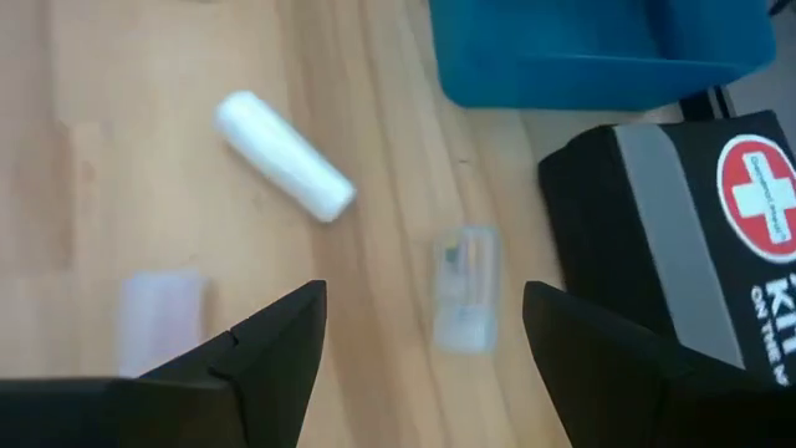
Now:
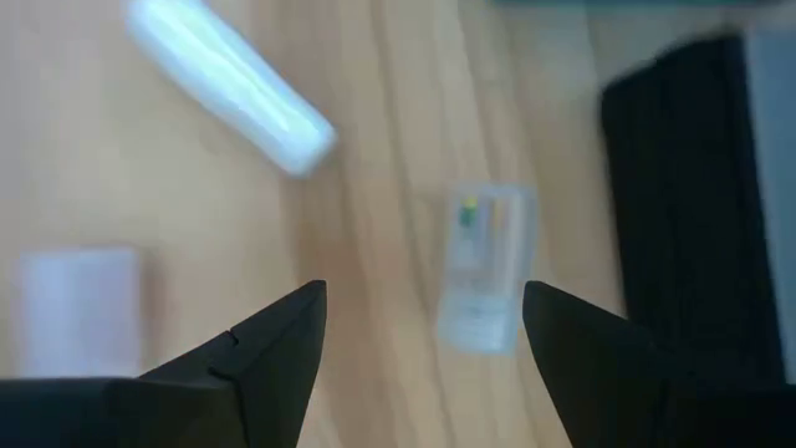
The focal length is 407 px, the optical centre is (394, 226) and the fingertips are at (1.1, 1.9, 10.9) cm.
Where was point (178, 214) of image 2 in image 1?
[233, 249]
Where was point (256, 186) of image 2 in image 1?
[292, 229]
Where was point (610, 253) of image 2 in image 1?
[558, 280]
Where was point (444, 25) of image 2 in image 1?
[427, 120]
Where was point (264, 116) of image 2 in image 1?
[304, 176]
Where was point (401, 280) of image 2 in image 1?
[402, 303]
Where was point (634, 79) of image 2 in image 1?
[557, 157]
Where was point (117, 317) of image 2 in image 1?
[180, 330]
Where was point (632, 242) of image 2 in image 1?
[572, 269]
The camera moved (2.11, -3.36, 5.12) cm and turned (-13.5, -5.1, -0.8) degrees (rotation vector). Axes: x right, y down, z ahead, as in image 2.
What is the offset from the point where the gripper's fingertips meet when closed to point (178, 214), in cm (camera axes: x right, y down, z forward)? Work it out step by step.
In image 1: (233, 249)
Lens distortion: small
With the camera's turn undone = (233, 249) rotated by (13.5, 5.1, 0.8) degrees = (272, 151)
Shift in x = 272 − 178 = 94 px
Pixels from centre = 272 − 394 = -122 px
Depth = (focal length × move right − pixels from centre × move ahead) ÷ shift = (407 × 2.11 − (-122) × 5.12) ÷ 94 = (858.77 − (-624.64)) ÷ 94 = 1483.41 ÷ 94 = 15.8 cm
Right of the camera = (x − centre x) × depth ÷ focal length = (178 − 394) × 15.8 ÷ 407 = -8.4 cm
Down from the camera = (y − centre y) × depth ÷ focal length = (214 − 226) × 15.8 ÷ 407 = -0.5 cm
Offset = (right, down, depth) − fingertips = (-8.4, -0.5, 15.8) − (1.1, 1.9, 10.9) = (-9.5, -2.4, 4.9) cm
If I closed now, would that point be between the fingertips? no
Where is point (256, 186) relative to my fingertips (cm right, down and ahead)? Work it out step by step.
In image 1: (292, 229)
Lens distortion: small
With the camera's turn undone = (292, 229) rotated by (13.5, 5.1, 0.8) degrees = (328, 131)
Shift in x = 328 − 256 = 72 px
Pixels from centre = 328 − 394 = -66 px
Depth = (focal length × move right − pixels from centre × move ahead) ÷ shift = (407 × 2.11 − (-66) × 5.12) ÷ 72 = (858.77 − (-337.92)) ÷ 72 = 1196.69 ÷ 72 = 16.6 cm
Right of the camera = (x − centre x) × depth ÷ focal length = (256 − 394) × 16.6 ÷ 407 = -5.6 cm
Down from the camera = (y − centre y) × depth ÷ focal length = (186 − 226) × 16.6 ÷ 407 = -1.6 cm
Offset = (right, down, depth) − fingertips = (-5.6, -1.6, 16.6) − (1.1, 1.9, 10.9) = (-6.7, -3.5, 5.7) cm
If I closed now, would that point be between the fingertips? no
